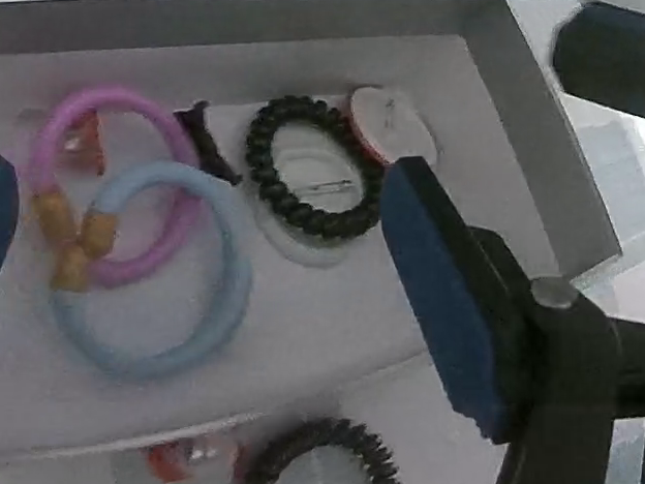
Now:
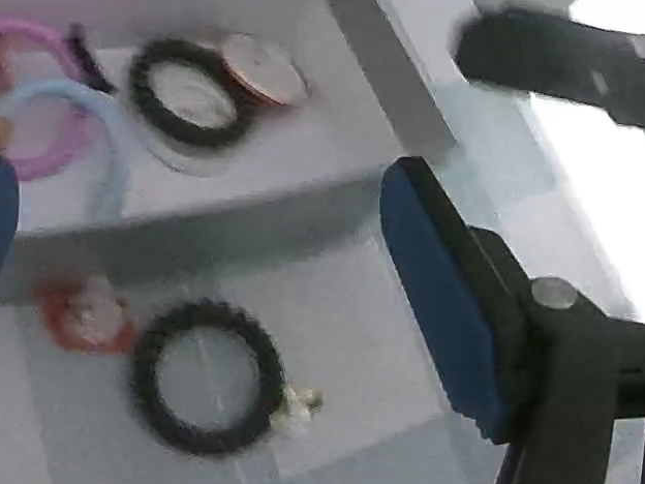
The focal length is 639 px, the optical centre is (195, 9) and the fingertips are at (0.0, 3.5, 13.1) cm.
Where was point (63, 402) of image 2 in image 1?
out of view
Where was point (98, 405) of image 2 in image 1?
out of view
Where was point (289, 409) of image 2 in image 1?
out of view
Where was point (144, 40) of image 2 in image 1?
[260, 99]
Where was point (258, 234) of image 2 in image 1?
[387, 343]
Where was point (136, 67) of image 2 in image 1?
[252, 133]
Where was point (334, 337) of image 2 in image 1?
[458, 457]
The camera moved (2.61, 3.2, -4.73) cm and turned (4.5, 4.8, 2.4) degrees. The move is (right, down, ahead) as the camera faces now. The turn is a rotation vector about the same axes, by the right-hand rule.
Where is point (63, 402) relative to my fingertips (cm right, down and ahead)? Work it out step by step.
In image 1: out of view, so can't triangulate
Depth ≈ 16.0 cm
Right of the camera ≈ -3.9 cm
Down from the camera ≈ 11.6 cm
Offset = (right, down, depth) - fingertips = (-3.9, 11.6, 16.0) - (0.0, 3.5, 13.1) = (-3.9, 8.1, 2.9) cm
Would the fingertips close on that exact spot? no
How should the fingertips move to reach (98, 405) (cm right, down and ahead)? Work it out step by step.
In image 1: out of view, so can't triangulate
Depth ≈ 16.3 cm
Right of the camera ≈ -2.9 cm
Down from the camera ≈ 11.8 cm
Offset = (right, down, depth) - fingertips = (-2.9, 11.8, 16.3) - (0.0, 3.5, 13.1) = (-2.9, 8.3, 3.2) cm
Would the fingertips close on that exact spot? no
